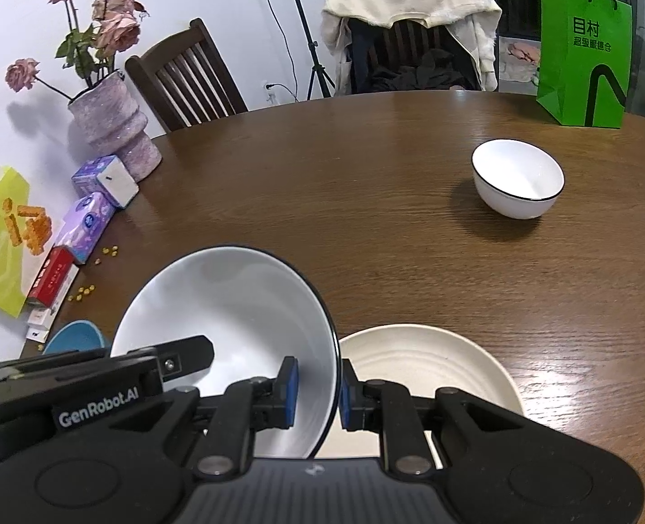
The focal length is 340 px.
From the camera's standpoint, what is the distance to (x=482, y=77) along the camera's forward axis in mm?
1138

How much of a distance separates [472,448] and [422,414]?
31 millimetres

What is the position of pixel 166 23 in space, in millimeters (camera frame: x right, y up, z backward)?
(-496, 790, -808)

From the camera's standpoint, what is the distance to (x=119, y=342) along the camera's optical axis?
0.138 meters

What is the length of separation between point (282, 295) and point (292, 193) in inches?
14.10

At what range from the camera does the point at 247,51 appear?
4.441 ft

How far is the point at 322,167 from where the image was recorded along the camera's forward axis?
1.671 ft

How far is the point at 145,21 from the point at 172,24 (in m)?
0.136

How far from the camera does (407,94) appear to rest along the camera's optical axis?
619mm

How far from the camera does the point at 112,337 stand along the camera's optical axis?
39.7 centimetres

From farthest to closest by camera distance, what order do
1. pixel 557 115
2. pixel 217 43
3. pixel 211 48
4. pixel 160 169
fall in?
pixel 217 43, pixel 211 48, pixel 160 169, pixel 557 115

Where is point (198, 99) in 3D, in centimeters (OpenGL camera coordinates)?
(-40.6, 55.1, -97.9)

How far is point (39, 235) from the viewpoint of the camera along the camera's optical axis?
45.4 centimetres

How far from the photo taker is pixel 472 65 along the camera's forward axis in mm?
1088

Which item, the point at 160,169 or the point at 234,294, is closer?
the point at 234,294

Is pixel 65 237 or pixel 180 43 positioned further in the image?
pixel 180 43

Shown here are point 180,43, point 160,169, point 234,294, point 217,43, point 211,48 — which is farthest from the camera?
point 217,43

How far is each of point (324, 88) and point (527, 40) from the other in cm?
263.7

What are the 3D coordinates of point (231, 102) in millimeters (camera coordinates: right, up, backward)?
(-335, 607, -1139)

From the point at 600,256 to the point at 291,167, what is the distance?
467 mm

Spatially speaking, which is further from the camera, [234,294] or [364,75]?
[364,75]

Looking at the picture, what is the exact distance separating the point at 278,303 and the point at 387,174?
365 millimetres

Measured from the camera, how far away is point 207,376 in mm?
160
